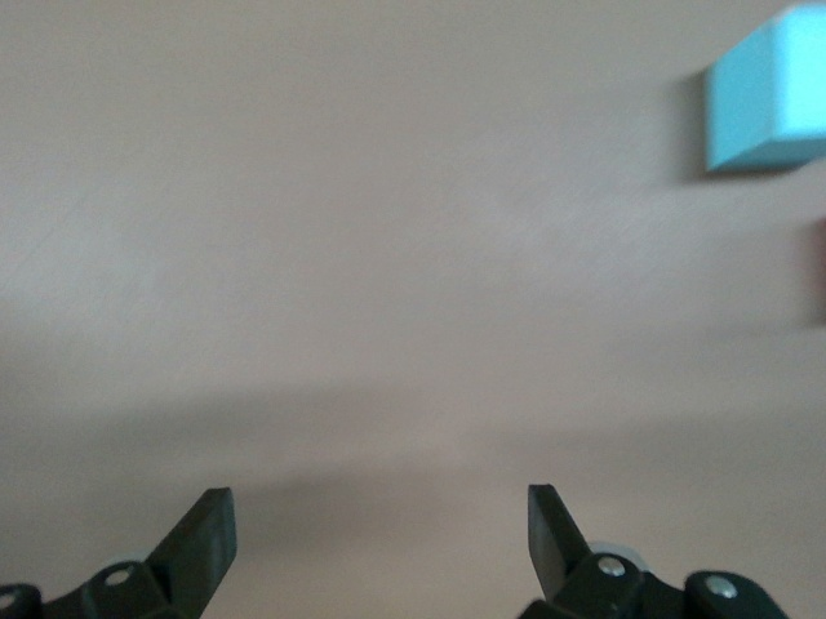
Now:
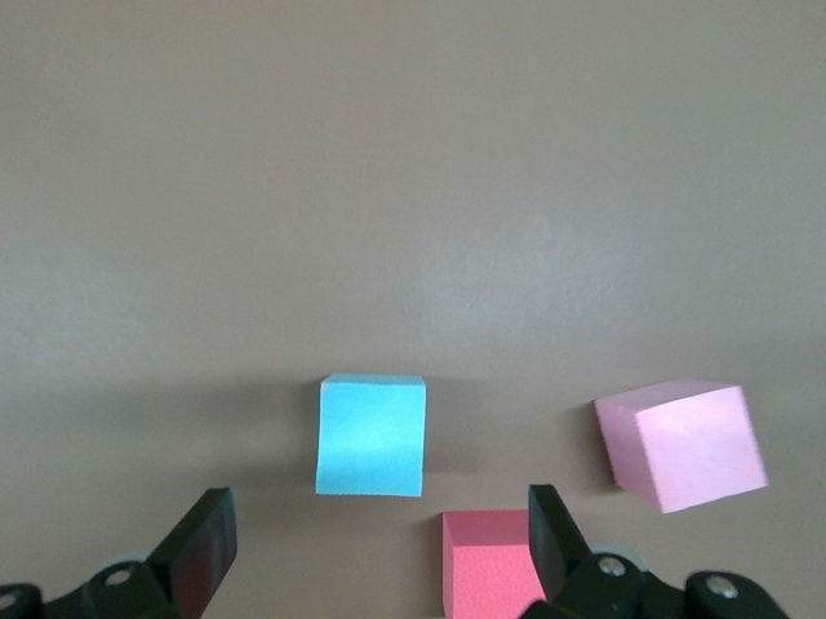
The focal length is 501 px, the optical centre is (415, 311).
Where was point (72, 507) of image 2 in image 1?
[441, 221]
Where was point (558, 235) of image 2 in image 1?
out of view
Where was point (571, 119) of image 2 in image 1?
out of view
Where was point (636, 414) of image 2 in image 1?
out of view
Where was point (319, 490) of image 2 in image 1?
[785, 125]
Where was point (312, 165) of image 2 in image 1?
out of view
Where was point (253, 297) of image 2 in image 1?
out of view
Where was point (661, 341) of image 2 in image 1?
out of view
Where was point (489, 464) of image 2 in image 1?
out of view
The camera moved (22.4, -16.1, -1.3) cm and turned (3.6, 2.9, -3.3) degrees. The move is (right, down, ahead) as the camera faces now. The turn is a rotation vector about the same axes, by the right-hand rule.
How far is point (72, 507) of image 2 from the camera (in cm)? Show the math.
In image 1: (441, 221)
Lens distortion: small
Corrected for the turn = (441, 221) rotated by (-3.6, -2.9, 3.3) degrees = (420, 254)
Disparity in x = 420 − 72 = 348 px
Pixels from centre = 420 − 415 = 5 px
Depth = (focal length × move right − pixels from centre × move ahead) ÷ disparity = (501 × 22.4 − 5 × (-1.3)) ÷ 348 = (11222.4 − (-6.5)) ÷ 348 = 11228.9 ÷ 348 = 32.3 cm
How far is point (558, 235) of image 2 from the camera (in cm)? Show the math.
In image 1: out of view, so can't triangulate
Depth by eye ≈ 33.8 cm
